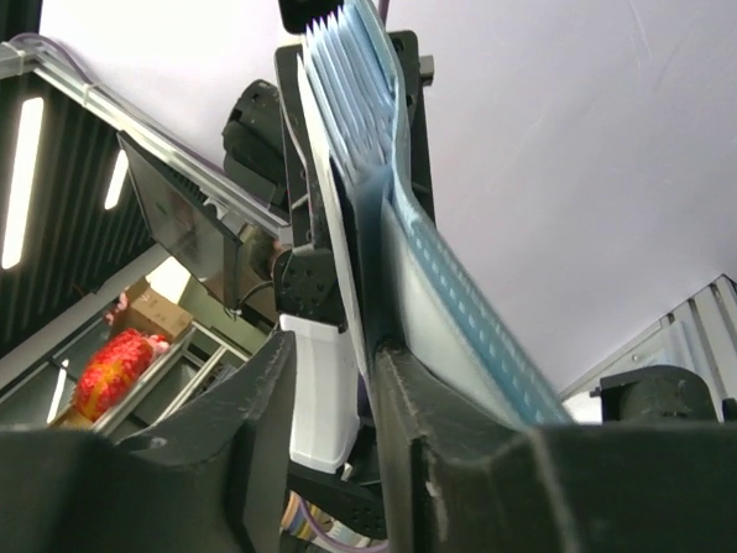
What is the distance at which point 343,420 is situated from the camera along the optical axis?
1.539 ft

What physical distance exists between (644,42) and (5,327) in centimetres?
398.3

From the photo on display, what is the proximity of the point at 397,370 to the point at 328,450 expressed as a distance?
39.6cm

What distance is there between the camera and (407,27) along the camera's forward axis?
59.8 cm

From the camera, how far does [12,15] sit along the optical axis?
2181 mm

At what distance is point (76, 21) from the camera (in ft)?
2.329

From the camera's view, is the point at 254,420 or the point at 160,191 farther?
the point at 160,191

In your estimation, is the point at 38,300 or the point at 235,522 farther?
the point at 38,300

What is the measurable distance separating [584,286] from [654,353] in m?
0.113

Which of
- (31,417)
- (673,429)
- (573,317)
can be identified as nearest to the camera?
(673,429)

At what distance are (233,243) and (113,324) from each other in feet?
12.317

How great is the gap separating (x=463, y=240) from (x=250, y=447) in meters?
0.662

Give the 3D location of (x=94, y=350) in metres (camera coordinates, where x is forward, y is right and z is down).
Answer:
(3.974, -2.096, 0.568)

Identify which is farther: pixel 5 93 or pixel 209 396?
pixel 5 93

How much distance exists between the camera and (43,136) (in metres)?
2.708

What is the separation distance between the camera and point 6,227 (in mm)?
2756

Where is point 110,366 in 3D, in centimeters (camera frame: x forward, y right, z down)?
(347.9, -172.4, 60.4)

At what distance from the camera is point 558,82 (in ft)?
1.914

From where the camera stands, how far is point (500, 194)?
66.9cm

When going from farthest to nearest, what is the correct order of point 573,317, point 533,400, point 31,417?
point 31,417 > point 573,317 > point 533,400

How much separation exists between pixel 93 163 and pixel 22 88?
0.912m

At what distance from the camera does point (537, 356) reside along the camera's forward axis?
30.64 inches

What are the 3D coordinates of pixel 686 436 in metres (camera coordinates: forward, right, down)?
(0.035, 0.021, 0.010)
